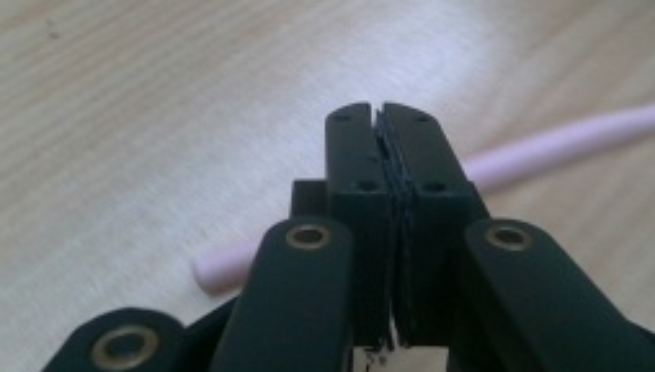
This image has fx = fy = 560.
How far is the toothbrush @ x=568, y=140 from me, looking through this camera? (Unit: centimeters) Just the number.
15.0

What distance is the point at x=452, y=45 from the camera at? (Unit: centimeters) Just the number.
15.4

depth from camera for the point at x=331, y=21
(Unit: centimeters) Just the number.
15.3

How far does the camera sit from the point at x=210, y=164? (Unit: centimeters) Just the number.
14.0

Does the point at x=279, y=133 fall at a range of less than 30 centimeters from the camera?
Yes.

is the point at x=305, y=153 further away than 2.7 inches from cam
Yes.

